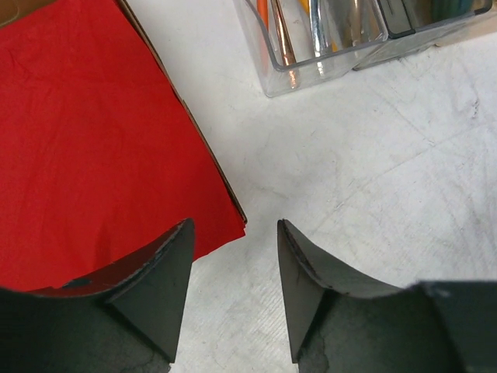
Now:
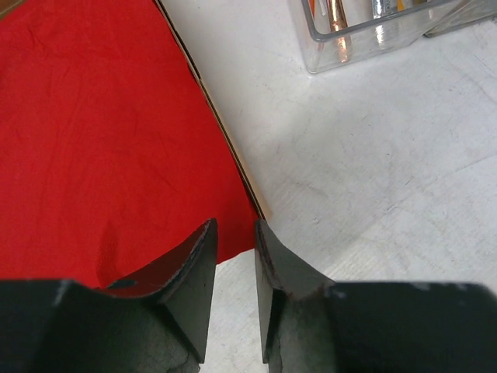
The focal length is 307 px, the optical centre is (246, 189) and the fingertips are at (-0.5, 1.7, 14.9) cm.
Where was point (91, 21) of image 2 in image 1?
[75, 48]
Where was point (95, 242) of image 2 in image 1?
[88, 248]
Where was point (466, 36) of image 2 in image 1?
[381, 70]
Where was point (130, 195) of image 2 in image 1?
[120, 201]
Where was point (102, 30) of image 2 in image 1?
[86, 56]
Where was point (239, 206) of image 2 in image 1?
[221, 208]
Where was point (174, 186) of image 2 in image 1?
[162, 191]
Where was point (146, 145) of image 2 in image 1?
[133, 157]
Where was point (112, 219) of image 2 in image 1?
[105, 224]
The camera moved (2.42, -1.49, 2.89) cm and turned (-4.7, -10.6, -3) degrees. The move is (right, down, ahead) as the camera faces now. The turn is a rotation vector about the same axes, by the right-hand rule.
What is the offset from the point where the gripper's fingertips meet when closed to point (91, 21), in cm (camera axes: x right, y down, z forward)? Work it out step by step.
Match in image 1: (75, 48)
Lens distortion: small
Corrected for the turn = (75, 48) rotated by (4.7, 10.6, 3) degrees = (146, 22)
Shift in x = 146 - 91 = 55 px
Pixels from centre = 146 - 246 = -100 px
Depth = (focal length · move right - pixels from centre · move ahead) / shift = (307 · 2.42 - (-100) · 2.89) / 55 = (742.94 - (-289)) / 55 = 1031.94 / 55 = 18.8 cm
Right of the camera ≈ -9.7 cm
Down from the camera ≈ -10.5 cm
Offset = (right, down, depth) - fingertips = (-9.7, -10.5, 18.8) - (-0.5, 1.7, 14.9) = (-9.2, -12.2, 3.9) cm
Between the fingers? no
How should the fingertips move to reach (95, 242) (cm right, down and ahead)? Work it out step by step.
Match in image 1: (88, 248)
Lens distortion: small
Corrected for the turn = (88, 248) rotated by (4.7, 10.6, 3) degrees = (154, 213)
Shift in x = 154 - 95 = 59 px
Pixels from centre = 154 - 246 = -92 px
Depth = (focal length · move right - pixels from centre · move ahead) / shift = (307 · 2.42 - (-92) · 2.89) / 59 = (742.94 - (-265.88)) / 59 = 1008.82 / 59 = 17.1 cm
Right of the camera = (x - centre x) · depth / focal length = (95 - 246) · 17.1 / 307 = -8.4 cm
Down from the camera = (y - centre y) · depth / focal length = (242 - 189) · 17.1 / 307 = 3.0 cm
Offset = (right, down, depth) - fingertips = (-8.4, 3.0, 17.1) - (-0.5, 1.7, 14.9) = (-7.9, 1.3, 2.2) cm
Between the fingers? no
